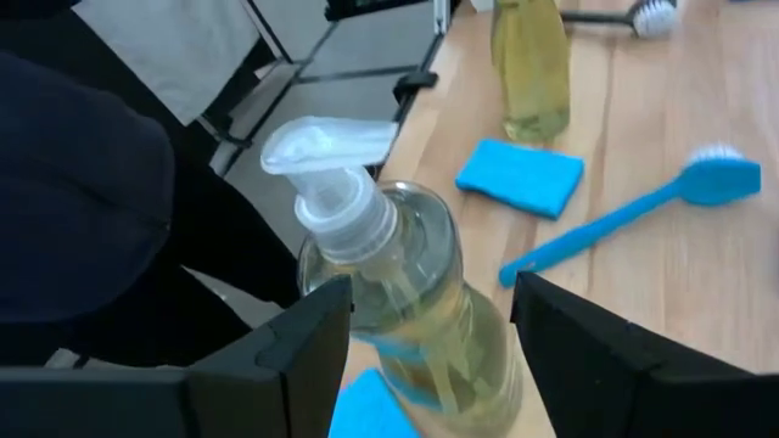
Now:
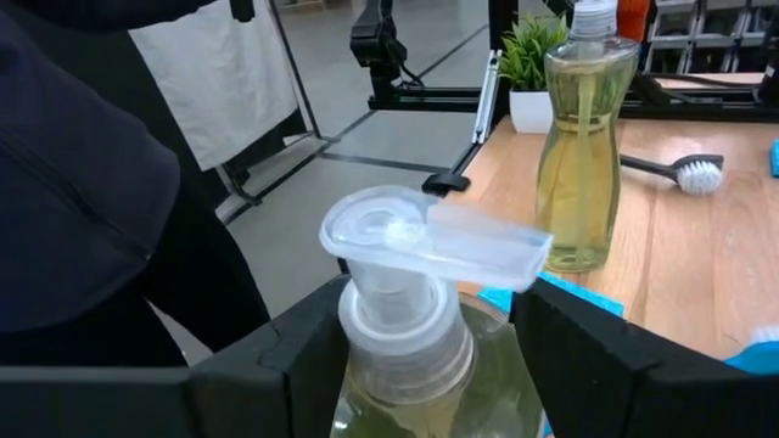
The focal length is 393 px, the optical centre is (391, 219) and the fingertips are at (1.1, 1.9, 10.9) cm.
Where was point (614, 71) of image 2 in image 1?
out of view
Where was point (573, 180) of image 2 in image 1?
[522, 54]
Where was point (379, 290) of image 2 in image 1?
[317, 191]
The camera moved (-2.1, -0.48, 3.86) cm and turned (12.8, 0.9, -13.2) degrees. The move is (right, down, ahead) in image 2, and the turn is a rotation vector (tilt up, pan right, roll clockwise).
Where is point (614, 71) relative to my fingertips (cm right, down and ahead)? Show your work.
Same point in image 1: out of view, so can't triangulate
Estimated depth: about 27.1 cm
Right of the camera: about 15.6 cm
Down from the camera: about -10.4 cm
Offset = (right, down, depth) - fingertips = (15.6, -10.4, 27.1) - (1.1, 1.9, 10.9) = (14.5, -12.3, 16.2) cm
If I closed now, would that point be between the fingertips? no
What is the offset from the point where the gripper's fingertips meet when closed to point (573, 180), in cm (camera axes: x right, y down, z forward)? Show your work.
Same point in image 1: (522, 54)
Lens distortion: small
With the camera's turn undone = (522, 54) rotated by (-12.8, -0.9, 13.2) degrees = (530, 180)
Shift in x = 530 - 573 = -43 px
Pixels from centre = 530 - 391 = 139 px
Depth = (focal length * move right - pixels from centre * move ahead) / shift = (393 * (-2.1) - 139 * 3.86) / (-43) = (-825.3 - 536.54) / (-43) = -1361.84 / (-43) = 31.7 cm
Right of the camera: about 14.8 cm
Down from the camera: about -3.2 cm
Offset = (right, down, depth) - fingertips = (14.8, -3.2, 31.7) - (1.1, 1.9, 10.9) = (13.7, -5.1, 20.8) cm
If I closed now, would that point be between the fingertips? no
